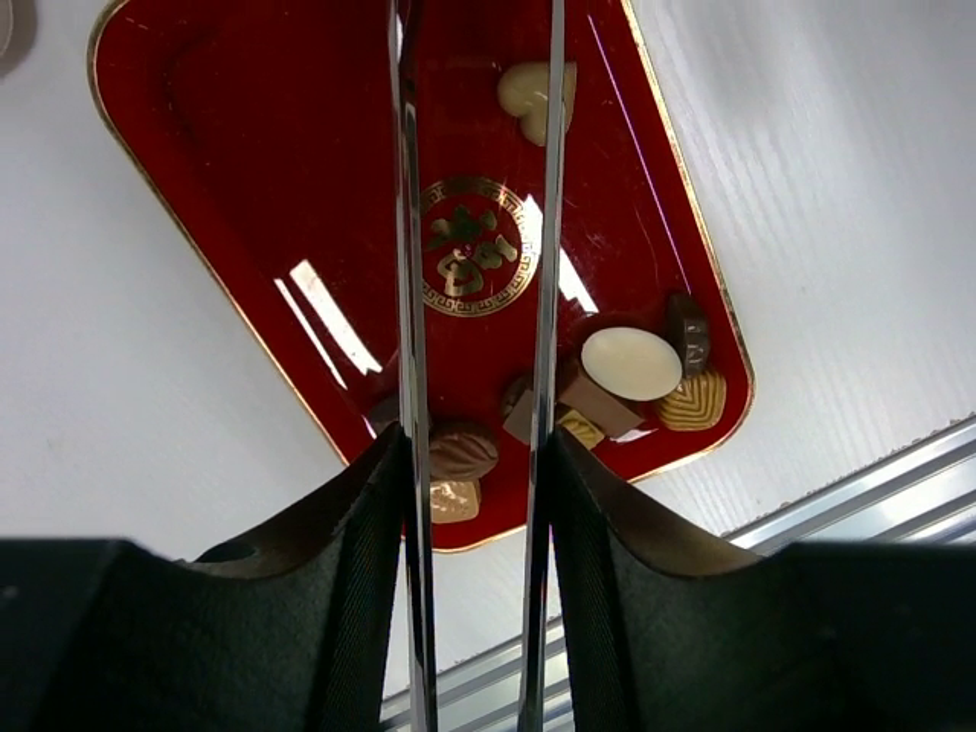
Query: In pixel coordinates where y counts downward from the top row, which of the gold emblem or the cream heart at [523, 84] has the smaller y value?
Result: The cream heart
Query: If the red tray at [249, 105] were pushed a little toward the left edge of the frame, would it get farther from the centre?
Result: Yes
